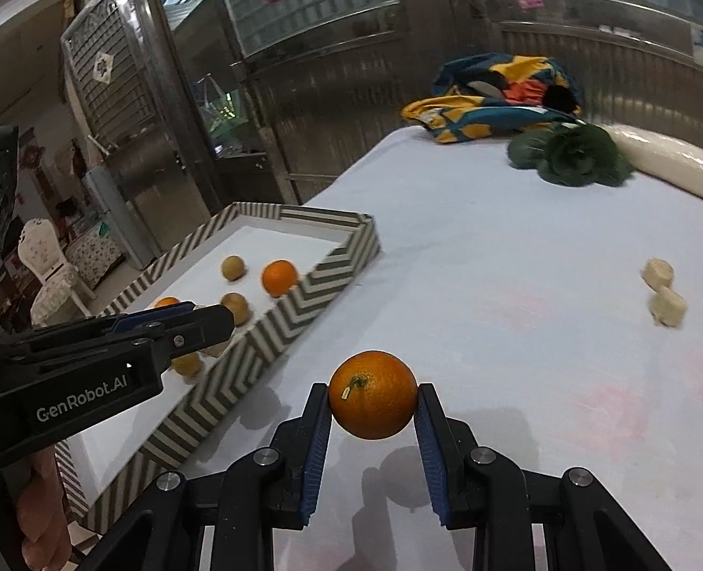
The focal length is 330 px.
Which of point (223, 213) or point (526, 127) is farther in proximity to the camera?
point (526, 127)

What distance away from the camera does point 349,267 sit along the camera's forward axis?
0.266 m

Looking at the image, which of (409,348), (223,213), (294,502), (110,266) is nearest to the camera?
(294,502)

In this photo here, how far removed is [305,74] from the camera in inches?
33.09

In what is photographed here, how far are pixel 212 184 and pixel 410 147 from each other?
5.436 feet

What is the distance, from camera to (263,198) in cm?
168.9

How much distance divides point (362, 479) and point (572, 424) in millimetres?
118

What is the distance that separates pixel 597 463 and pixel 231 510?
169mm

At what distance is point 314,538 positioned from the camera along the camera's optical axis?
0.129 m

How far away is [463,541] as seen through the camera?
111mm

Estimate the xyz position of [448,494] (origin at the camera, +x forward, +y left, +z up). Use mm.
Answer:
(63, -22, -49)

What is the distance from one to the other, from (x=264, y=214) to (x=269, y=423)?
26.2 cm

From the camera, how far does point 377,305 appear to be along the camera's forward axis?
24.4cm

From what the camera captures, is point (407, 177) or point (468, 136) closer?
point (407, 177)

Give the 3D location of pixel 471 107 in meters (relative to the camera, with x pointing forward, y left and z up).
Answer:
(0.444, -0.186, 0.288)

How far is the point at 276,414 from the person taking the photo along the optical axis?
0.192 meters

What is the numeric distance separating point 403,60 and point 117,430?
2.787 ft

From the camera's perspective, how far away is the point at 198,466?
17.2cm

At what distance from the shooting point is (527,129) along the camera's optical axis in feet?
1.450

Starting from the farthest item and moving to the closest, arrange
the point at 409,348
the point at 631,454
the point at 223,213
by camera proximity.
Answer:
the point at 223,213, the point at 409,348, the point at 631,454

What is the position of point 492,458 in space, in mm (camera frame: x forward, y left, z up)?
(69, -36, -43)

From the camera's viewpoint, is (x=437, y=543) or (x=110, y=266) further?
(x=110, y=266)

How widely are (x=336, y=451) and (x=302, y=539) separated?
2.14 inches
